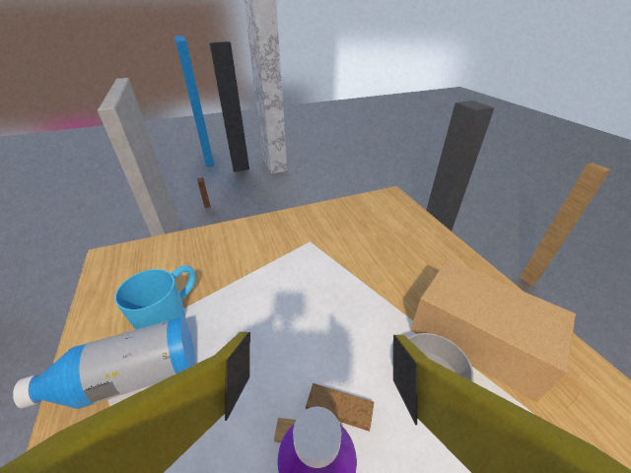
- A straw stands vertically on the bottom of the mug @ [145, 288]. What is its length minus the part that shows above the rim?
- about 7 cm
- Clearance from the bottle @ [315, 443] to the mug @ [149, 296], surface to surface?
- about 23 cm
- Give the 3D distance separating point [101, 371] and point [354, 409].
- about 27 cm
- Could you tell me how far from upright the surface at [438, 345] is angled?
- about 7°
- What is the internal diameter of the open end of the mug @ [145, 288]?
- about 7 cm
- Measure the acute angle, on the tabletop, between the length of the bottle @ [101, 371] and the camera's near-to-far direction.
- about 70°
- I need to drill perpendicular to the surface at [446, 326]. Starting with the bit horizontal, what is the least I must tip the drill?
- about 0°
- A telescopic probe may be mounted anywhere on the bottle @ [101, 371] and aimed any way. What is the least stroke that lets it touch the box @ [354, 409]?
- about 14 cm
